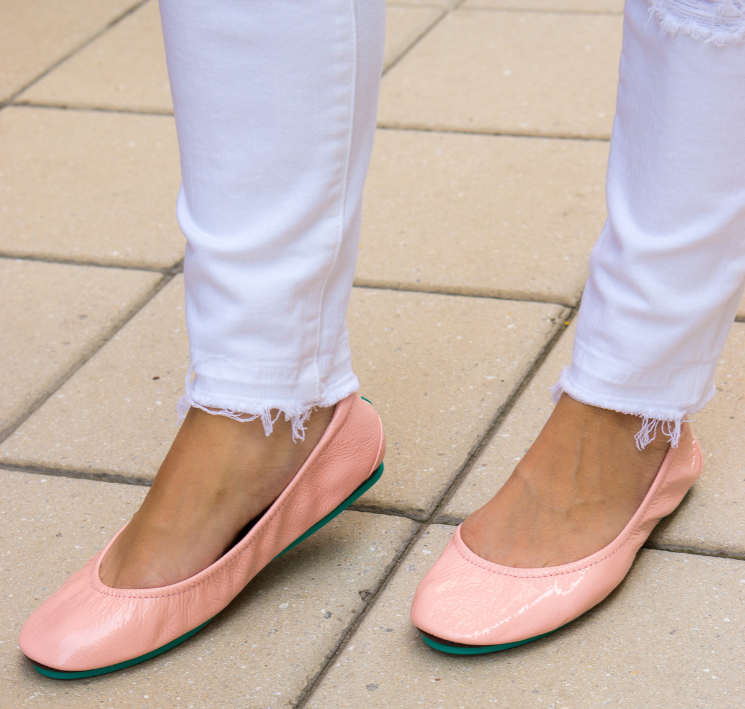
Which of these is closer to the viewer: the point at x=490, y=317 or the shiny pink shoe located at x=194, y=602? The shiny pink shoe located at x=194, y=602, I think.
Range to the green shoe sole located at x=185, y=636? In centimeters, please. 79.3 cm or so.
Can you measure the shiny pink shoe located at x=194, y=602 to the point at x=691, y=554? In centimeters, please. Straight line: 27.8 cm.
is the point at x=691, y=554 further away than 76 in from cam no
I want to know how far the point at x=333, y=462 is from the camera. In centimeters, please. Roughly 82.9 cm from the viewpoint.
